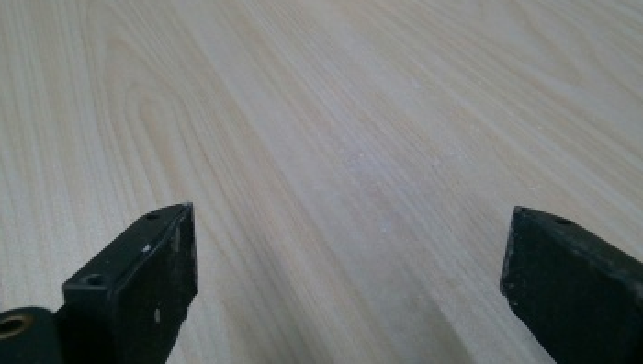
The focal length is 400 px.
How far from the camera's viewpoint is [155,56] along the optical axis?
19.1 cm

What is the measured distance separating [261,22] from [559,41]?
14.1 centimetres

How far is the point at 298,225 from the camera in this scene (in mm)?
144

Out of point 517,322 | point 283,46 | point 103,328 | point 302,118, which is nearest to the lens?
point 103,328

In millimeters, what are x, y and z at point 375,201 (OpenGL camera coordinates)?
(20, -7, -148)

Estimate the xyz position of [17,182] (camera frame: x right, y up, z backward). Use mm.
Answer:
(-122, 0, -156)

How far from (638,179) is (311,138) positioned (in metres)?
0.124

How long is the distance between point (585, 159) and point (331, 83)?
0.346 ft

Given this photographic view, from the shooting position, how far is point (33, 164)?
0.160 meters

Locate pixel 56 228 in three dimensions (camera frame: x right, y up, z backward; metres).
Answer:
(-0.099, -0.018, -0.145)

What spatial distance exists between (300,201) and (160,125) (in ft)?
0.233

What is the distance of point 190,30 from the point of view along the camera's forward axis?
0.199 meters

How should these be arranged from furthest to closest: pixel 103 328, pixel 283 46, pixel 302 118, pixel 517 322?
1. pixel 283 46
2. pixel 302 118
3. pixel 517 322
4. pixel 103 328

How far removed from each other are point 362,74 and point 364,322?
108mm

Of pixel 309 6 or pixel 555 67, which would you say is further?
pixel 309 6

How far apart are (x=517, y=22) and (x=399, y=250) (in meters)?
0.135

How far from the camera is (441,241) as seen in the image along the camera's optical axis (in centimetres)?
13.9

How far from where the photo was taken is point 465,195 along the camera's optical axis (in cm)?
14.8

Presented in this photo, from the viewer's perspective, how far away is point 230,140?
164 mm

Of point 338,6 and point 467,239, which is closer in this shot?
point 467,239

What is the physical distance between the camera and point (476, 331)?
0.124 m

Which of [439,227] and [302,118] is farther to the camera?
[302,118]

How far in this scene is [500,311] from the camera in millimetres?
127
